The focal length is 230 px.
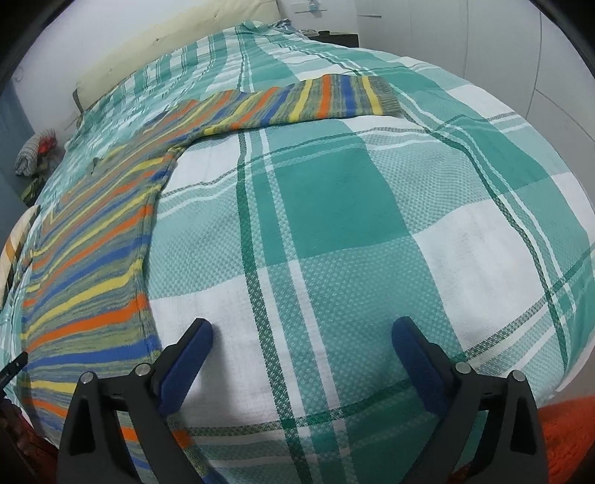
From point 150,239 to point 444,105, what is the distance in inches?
12.41

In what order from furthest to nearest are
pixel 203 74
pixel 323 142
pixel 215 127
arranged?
pixel 203 74 → pixel 215 127 → pixel 323 142

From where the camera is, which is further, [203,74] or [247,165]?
[203,74]

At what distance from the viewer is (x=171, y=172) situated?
0.192 m

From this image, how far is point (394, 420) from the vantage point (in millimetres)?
76

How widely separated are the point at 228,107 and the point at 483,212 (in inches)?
12.34

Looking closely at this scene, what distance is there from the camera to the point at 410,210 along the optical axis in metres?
0.122

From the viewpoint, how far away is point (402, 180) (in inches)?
5.30

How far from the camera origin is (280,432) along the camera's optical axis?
8.2 cm

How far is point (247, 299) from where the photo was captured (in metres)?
0.111

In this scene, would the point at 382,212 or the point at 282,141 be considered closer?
the point at 382,212

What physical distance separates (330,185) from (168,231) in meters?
0.118

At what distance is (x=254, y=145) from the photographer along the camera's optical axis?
186mm

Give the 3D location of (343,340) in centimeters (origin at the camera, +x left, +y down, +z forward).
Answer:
(-1.9, 3.7, 9.5)

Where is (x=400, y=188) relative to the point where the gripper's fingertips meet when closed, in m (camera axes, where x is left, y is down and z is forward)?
(-0.062, -0.080, 0.002)

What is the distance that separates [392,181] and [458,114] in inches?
5.99

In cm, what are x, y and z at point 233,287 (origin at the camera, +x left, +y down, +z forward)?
(3.5, 1.6, 11.5)

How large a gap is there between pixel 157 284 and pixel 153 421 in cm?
10.1

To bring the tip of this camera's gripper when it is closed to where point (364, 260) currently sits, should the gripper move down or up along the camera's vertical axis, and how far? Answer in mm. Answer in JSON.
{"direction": "up", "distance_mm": 35}

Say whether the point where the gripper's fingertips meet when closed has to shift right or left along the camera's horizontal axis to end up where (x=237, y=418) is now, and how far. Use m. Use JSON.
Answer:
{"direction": "left", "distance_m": 0.031}

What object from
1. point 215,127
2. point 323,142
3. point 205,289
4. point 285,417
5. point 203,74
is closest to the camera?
point 285,417

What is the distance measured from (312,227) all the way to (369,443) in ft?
0.373

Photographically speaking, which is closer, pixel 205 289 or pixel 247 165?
pixel 205 289

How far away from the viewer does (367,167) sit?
0.144m

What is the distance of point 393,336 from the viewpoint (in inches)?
3.62

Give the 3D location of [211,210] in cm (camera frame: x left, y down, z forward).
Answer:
(6.2, -3.2, 14.8)

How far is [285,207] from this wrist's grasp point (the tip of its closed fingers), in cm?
6.7
